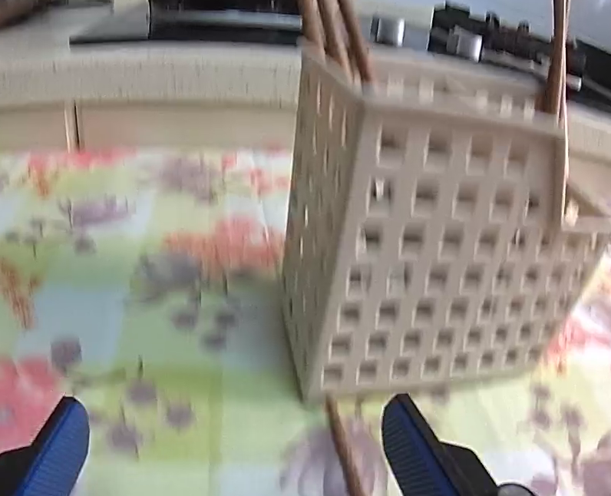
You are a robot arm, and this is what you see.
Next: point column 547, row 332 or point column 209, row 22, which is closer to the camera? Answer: Point column 547, row 332.
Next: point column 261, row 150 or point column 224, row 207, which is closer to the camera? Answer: Point column 224, row 207.
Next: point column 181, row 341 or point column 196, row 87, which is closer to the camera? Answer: Point column 181, row 341.
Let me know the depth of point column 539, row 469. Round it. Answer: 0.20 meters.
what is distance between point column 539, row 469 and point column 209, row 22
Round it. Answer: 0.58 meters.
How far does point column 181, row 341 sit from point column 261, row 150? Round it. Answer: 0.26 meters.
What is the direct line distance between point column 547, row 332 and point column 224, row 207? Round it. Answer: 0.25 meters.
